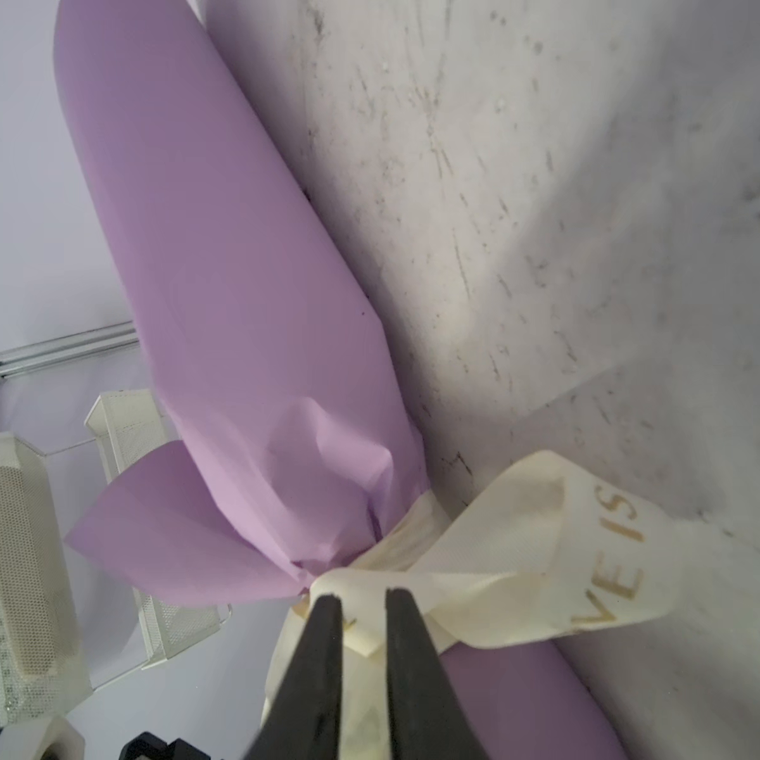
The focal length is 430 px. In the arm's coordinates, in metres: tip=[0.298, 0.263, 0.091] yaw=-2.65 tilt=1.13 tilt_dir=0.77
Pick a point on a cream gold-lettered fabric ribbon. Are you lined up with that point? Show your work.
Cream gold-lettered fabric ribbon: pixel (581, 565)
Where the gripper would land if lowered vertically: (589, 481)
Offset right in the image ≈ 0.017 m
Offset up in the image ≈ 0.010 m, after correcting for the viewing angle (in raw pixels, the point is below the landing spot)
Image right, in the arm's axes = (cos(yaw), sin(yaw)) = (cos(-2.65), sin(-2.65)) = (-0.882, -0.472)
Image up, in the arm's axes = (-sin(yaw), cos(yaw)) = (0.472, -0.882)
Move = offset right × image right + offset up × image up = 0.017 × (-0.882, -0.472) + 0.010 × (0.472, -0.882) = (-0.010, -0.017) m
Target = tip + move = (0.298, 0.263) + (-0.010, -0.017) = (0.288, 0.246) m
Length of the move = √((-0.010)² + (-0.017)²) = 0.01972 m
Lined up (within 0.02 m)? 0.01972 < 0.02, so yes
